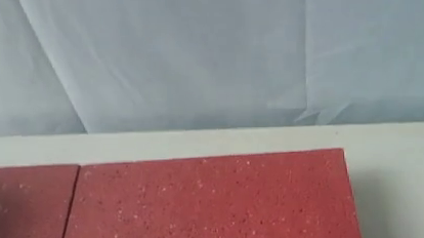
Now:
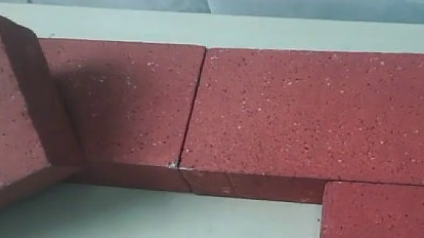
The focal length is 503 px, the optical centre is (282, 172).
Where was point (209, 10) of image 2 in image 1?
[85, 130]
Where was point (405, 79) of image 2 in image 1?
[268, 174]
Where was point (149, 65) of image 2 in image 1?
[20, 187]
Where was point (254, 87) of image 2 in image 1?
[129, 196]
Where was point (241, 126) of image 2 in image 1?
[117, 235]
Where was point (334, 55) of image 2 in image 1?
[204, 160]
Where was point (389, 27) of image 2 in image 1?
[254, 131]
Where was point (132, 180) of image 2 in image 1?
out of view
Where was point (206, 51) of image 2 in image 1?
[80, 169]
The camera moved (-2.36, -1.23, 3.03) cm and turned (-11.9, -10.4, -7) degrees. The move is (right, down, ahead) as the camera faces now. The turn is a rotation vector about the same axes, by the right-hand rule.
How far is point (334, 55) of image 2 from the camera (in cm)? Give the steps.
Match in image 1: (204, 160)
Lens distortion: small
Without the rotation = (204, 160) rotated by (11.9, 10.4, 7) degrees = (304, 50)
Disparity in x = 304 − 334 = -30 px
Pixels from centre = 304 − 282 = 22 px
Depth = (focal length × move right − pixels from centre × move ahead) / disparity = (503 × (-2.36) − 22 × 3.03) / (-30) = (-1187.08 − 66.66) / (-30) = -1253.74 / (-30) = 41.8 cm
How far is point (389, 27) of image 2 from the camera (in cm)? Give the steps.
Match in image 1: (254, 131)
Lens distortion: small
Without the rotation = (254, 131) rotated by (11.9, 10.4, 7) degrees = (359, 24)
Disparity in x = 359 − 389 = -30 px
Pixels from centre = 359 − 282 = 77 px
Depth = (focal length × move right − pixels from centre × move ahead) / disparity = (503 × (-2.36) − 77 × 3.03) / (-30) = (-1187.08 − 233.31) / (-30) = -1420.39 / (-30) = 47.3 cm
